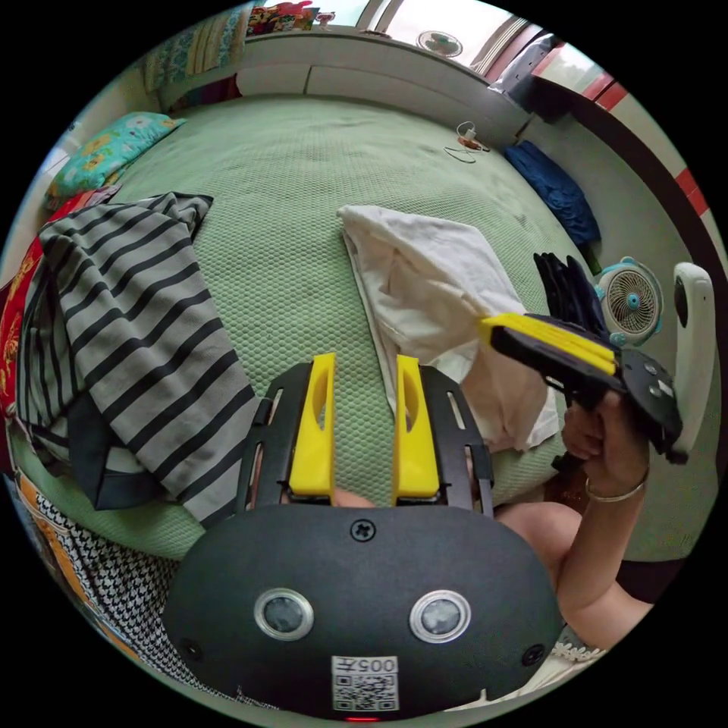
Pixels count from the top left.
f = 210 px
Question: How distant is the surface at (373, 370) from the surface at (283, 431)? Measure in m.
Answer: 0.165 m

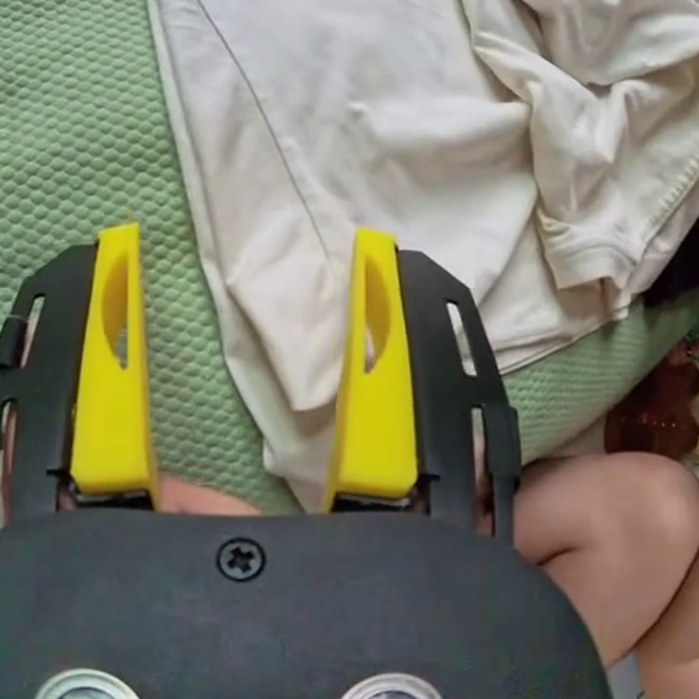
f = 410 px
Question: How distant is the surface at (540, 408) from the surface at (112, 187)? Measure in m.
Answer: 0.310 m

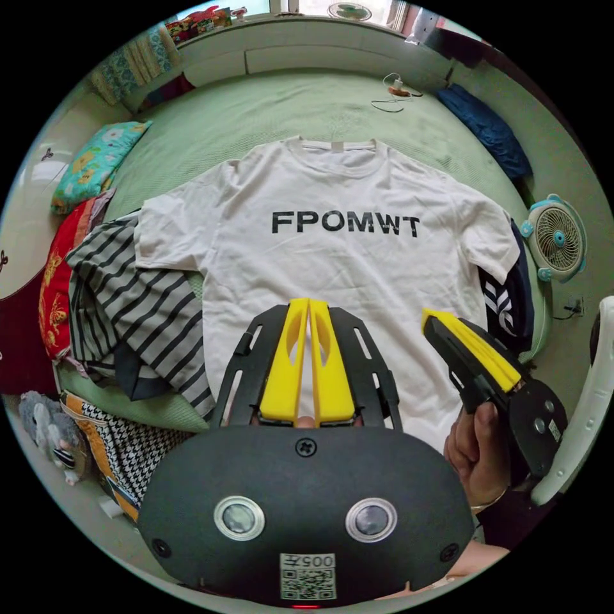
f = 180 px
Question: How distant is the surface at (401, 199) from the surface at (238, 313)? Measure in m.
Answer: 0.410 m

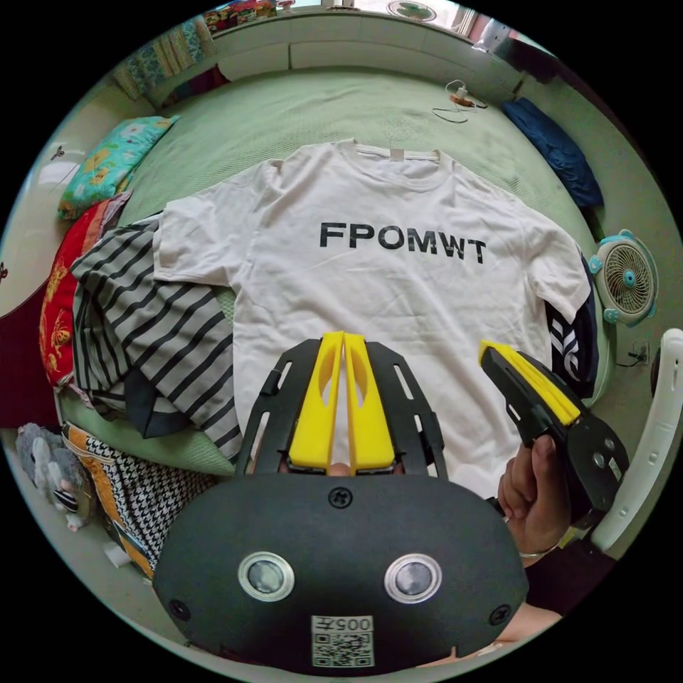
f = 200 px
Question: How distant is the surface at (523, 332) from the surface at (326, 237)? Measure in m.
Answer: 0.390 m

